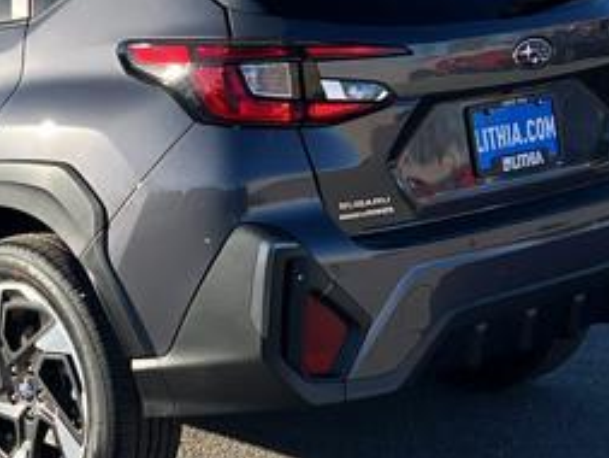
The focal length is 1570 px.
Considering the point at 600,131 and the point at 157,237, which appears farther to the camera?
the point at 600,131

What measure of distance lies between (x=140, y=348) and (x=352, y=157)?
0.66 meters

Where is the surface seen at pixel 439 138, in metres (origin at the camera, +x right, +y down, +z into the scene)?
(0.32, -0.22, 3.81)

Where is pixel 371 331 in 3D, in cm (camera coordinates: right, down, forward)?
(15, 23, 362)

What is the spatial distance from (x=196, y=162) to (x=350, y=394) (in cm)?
63

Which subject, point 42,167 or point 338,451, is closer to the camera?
point 42,167

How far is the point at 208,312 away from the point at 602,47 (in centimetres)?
139

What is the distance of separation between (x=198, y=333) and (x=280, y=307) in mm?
206

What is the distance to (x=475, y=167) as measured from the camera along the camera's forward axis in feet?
12.7

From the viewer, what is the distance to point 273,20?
3.61 m

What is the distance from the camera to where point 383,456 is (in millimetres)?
4590

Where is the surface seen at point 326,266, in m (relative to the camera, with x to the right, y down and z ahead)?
(0.05, 0.08, 3.55)

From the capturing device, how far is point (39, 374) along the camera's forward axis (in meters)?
3.97

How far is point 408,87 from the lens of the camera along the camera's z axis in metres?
3.71

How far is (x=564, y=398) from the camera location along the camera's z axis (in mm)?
5080

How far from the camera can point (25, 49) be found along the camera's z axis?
12.8ft

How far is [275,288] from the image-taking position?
351 centimetres

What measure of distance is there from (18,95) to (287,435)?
1436mm

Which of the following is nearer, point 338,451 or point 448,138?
point 448,138

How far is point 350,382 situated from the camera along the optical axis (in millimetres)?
3627

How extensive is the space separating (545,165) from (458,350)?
0.56 meters
